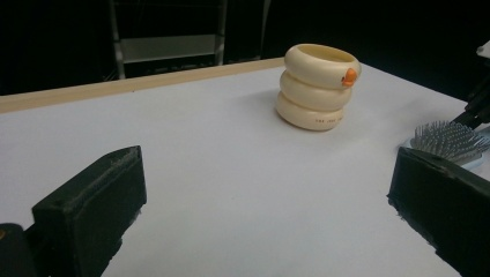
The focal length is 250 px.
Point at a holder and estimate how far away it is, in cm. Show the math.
Location: (317, 87)
Edges: (280, 78), (350, 96)
Size in the image = sqrt((350 - 280)**2 + (96 - 78)**2) = 72 px
Real size ~ 9.6 cm
Depth = focal length * real size / size in the image = 250 * 9.6 / 72 = 33.3 cm
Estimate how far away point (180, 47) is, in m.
1.73
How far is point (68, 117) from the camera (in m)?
0.30
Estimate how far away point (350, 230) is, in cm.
22.0
